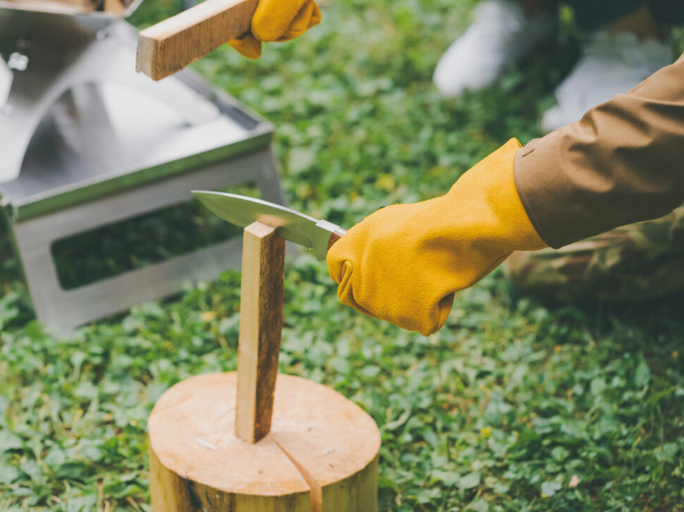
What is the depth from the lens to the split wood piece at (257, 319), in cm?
141.4
